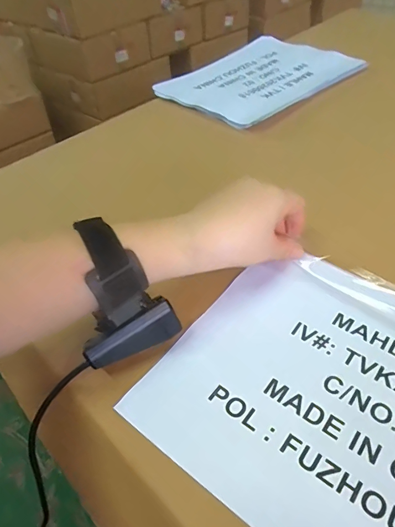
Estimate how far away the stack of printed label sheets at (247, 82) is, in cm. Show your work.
Endpoints: (153, 90), (367, 64)
Actual size ≈ 36.0 cm
Size in the image = sqrt((367 - 153)^2 + (90 - 64)^2) = 216 px
Focal length ≈ 400 px
Depth = focal length * actual size / size in the image = 400 * 36.0 / 216 = 66.7 cm
